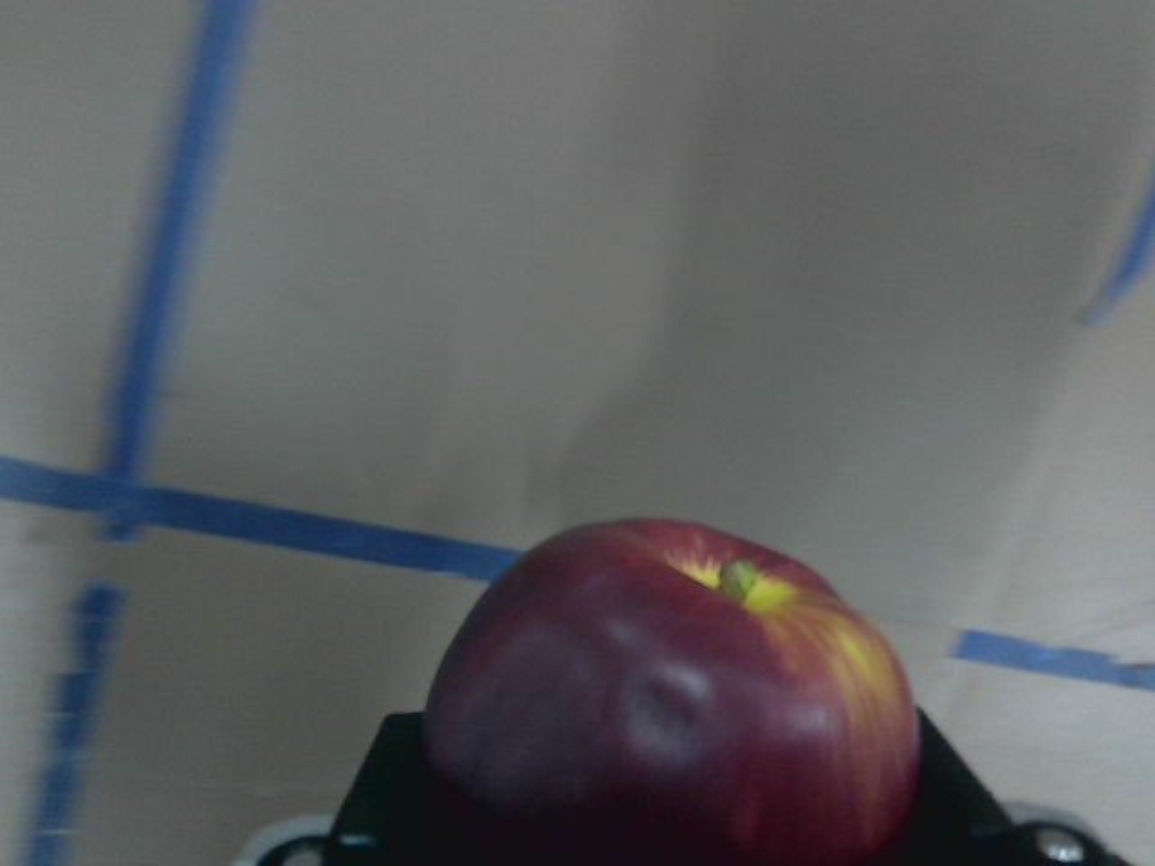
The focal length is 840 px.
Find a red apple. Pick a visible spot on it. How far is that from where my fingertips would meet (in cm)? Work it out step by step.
Where the fingertips would meet: pixel (647, 736), depth ≈ 16.0 cm
Red apple: pixel (659, 693), depth ≈ 13.5 cm
Forward = object depth - fingertip depth = 13.5 - 16.0 = -2.5 cm
Right of the fingertips ≈ 0.0 cm
Down from the fingertips ≈ -1.6 cm
Distance = √(forward² + right² + down²) = √((-2.5)² + 0.0² + (-1.6)²) = 3.0 cm
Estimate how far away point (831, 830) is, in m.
0.135
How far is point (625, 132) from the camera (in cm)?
20.6
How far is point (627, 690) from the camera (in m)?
0.136
